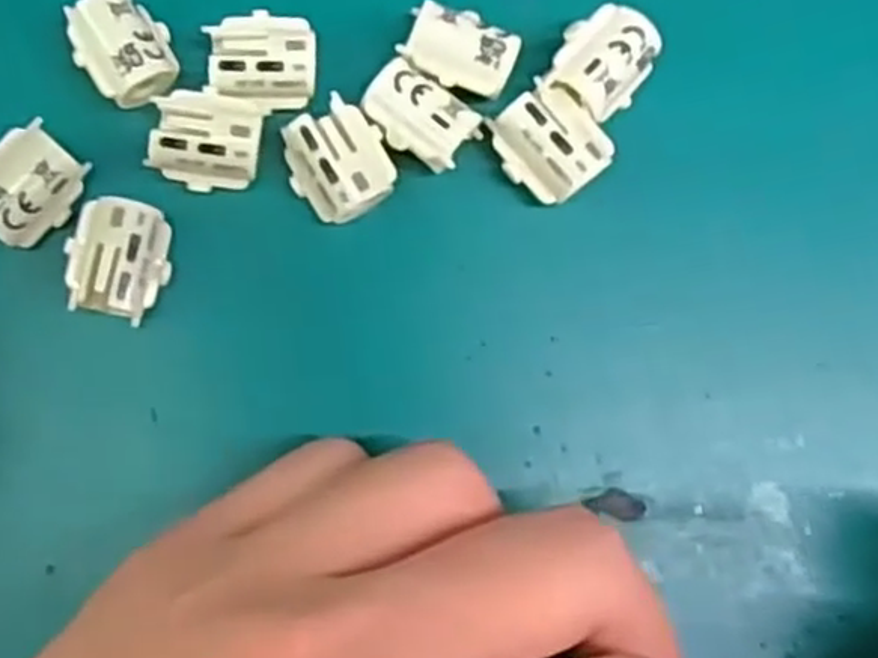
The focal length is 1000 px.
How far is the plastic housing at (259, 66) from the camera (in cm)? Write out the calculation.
Edges: (207, 62), (316, 62)
Physical size ≈ 2.2 cm
Size in the image = 316 - 207 = 109 px
Depth = focal length · physical size / size in the image = 1000 · 2.2 / 109 = 20.2 cm
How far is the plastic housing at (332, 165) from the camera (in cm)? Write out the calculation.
Edges: (301, 113), (368, 211)
Physical size ≈ 2.4 cm
Size in the image = √((368 - 301)² + (211 - 113)²) = 119 px
Depth = focal length · physical size / size in the image = 1000 · 2.4 / 119 = 20.2 cm
